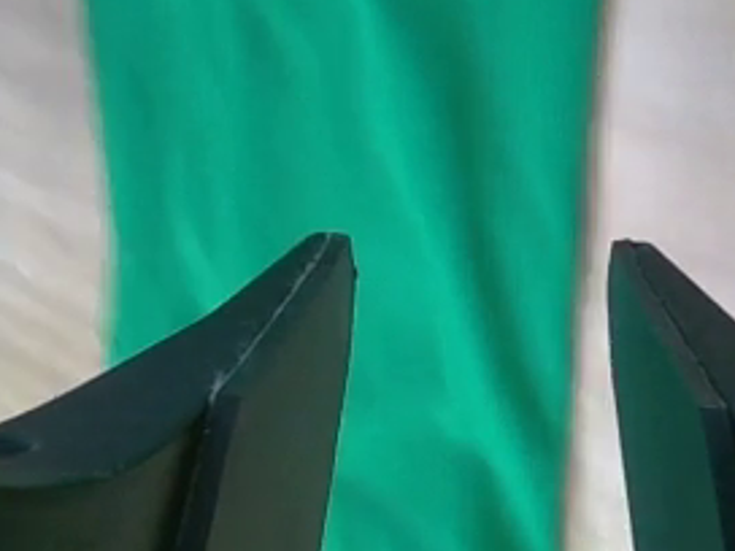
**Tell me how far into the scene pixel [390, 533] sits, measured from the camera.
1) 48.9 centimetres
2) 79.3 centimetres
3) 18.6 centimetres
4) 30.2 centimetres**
4)

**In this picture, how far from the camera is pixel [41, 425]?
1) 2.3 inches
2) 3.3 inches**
2)

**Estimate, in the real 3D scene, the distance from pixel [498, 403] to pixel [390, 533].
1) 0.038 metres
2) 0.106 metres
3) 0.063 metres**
3)

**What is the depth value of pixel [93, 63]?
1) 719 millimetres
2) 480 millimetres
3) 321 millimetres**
3)

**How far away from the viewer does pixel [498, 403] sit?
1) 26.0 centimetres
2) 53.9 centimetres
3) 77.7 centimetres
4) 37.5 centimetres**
1)

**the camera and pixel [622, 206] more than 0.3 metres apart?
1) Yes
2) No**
2)

